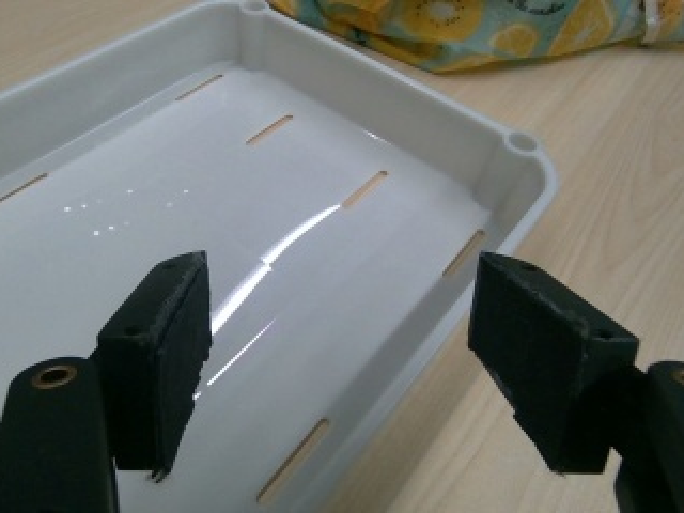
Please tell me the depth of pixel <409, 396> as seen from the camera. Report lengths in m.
0.177
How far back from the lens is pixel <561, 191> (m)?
0.249
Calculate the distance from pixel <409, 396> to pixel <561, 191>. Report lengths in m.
0.142
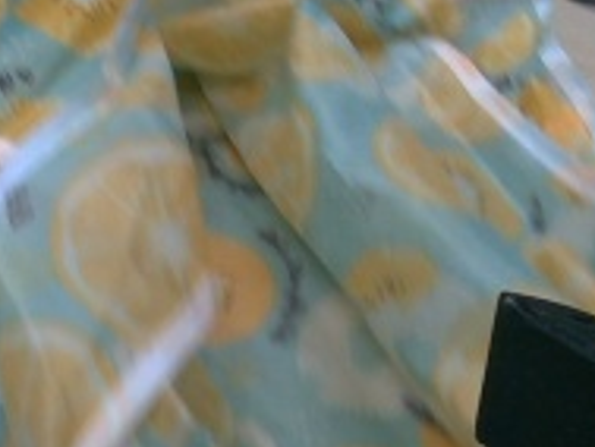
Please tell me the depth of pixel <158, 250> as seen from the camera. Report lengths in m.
0.148
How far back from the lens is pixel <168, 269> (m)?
0.147
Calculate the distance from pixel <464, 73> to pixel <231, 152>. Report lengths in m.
0.090
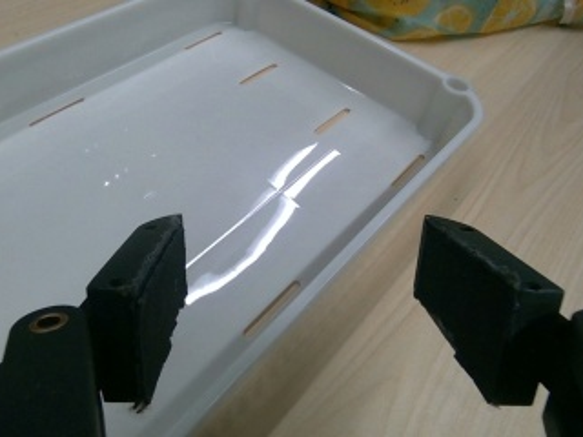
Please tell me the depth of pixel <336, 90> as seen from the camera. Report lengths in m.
0.269
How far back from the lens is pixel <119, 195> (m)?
0.202
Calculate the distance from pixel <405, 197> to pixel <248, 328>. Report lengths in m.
0.090
